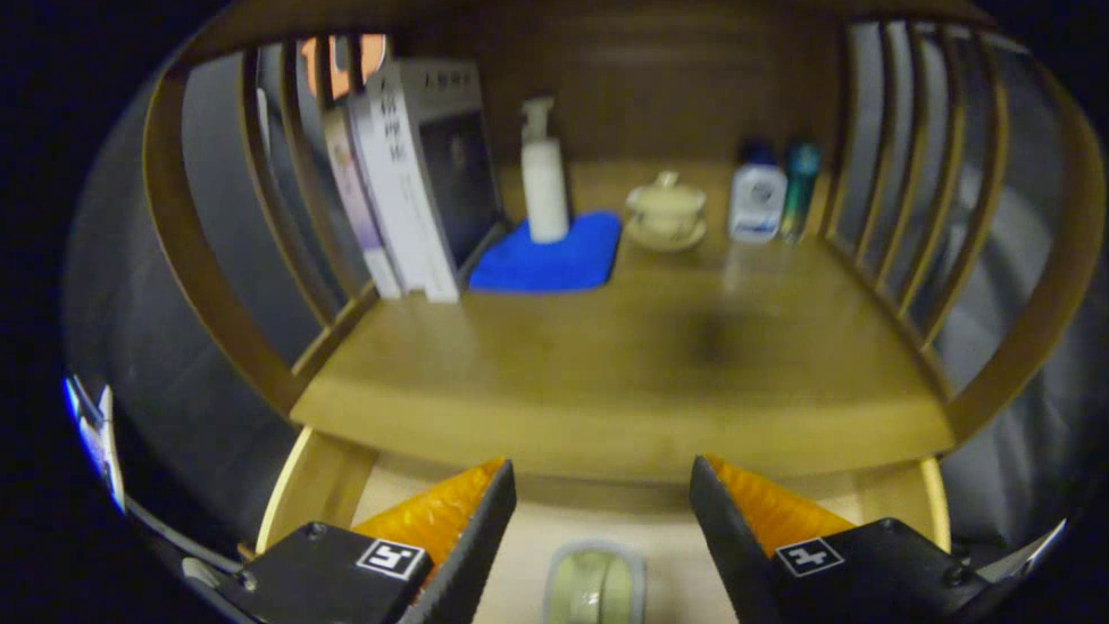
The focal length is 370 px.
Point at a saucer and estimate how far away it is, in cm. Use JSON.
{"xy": [668, 241], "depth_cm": 38.2}
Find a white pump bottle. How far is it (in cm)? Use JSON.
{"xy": [543, 174], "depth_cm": 36.8}
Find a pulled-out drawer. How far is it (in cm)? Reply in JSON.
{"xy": [325, 475], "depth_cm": 21.7}
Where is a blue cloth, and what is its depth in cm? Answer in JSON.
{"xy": [550, 257], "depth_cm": 36.5}
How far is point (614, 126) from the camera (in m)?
0.36
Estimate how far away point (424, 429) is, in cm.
21.3
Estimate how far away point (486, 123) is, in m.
0.36
